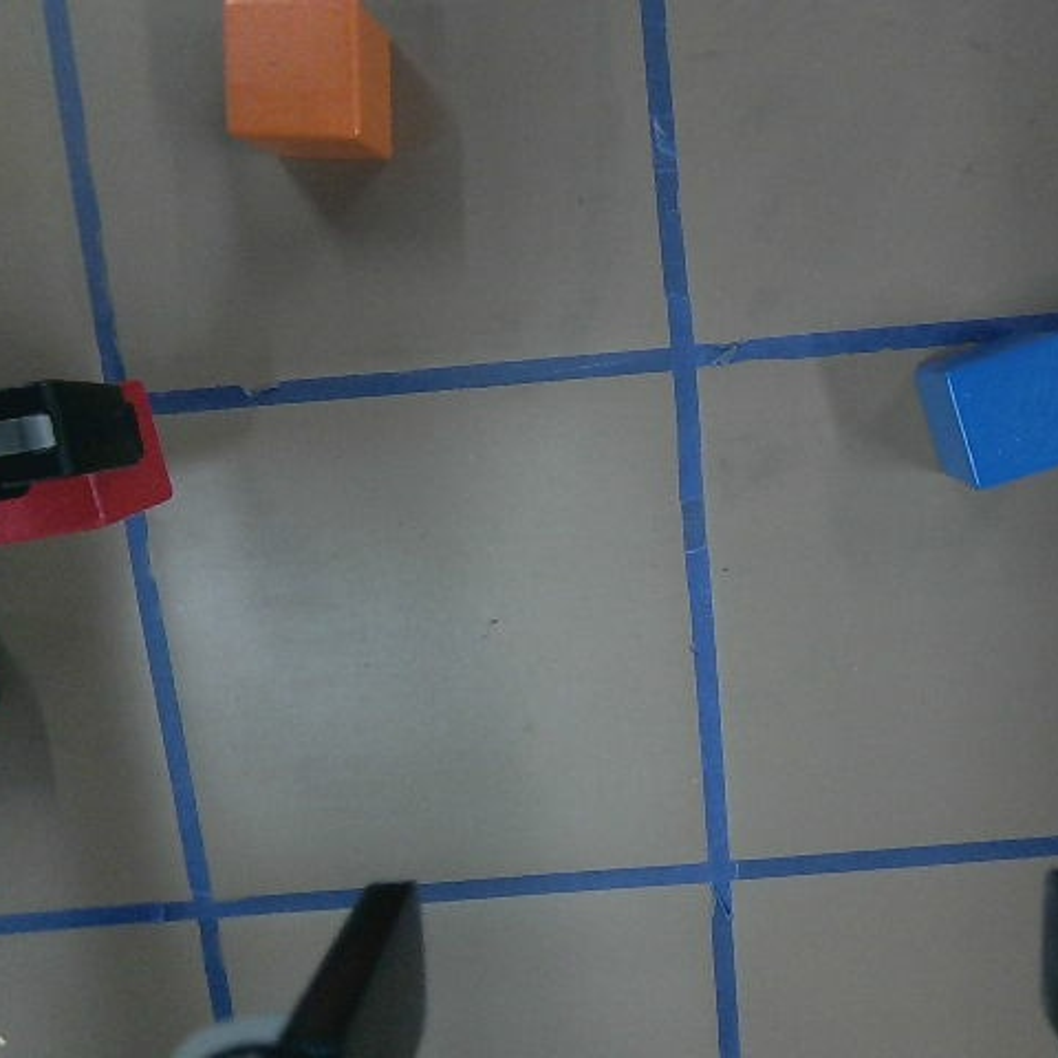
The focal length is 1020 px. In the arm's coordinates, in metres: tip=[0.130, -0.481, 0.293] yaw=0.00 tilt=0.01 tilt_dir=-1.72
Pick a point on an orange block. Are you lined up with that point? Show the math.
Orange block: at (305, 60)
Where the gripper would land: (684, 586)
Offset right in the picture ≈ -0.133 m
Offset up in the picture ≈ 0.206 m
Picture right, in the arm's axes = (cos(yaw), sin(yaw)) = (cos(0.00), sin(0.00)) = (1.000, 0.000)
Picture up, in the arm's axes = (-sin(yaw), cos(yaw)) = (0.000, 1.000)
Move = offset right · picture right + offset up · picture up = -0.133 · (1.000, 0.000) + 0.206 · (0.000, 1.000) = (-0.133, 0.206) m
Goal = tip + move = (0.130, -0.481) + (-0.133, 0.206) = (-0.003, -0.275) m
Length of the move = √((-0.133)² + 0.206²) = 0.245 m
Lined up (within 0.02 m)? 0.245 ≥ 0.02, so no
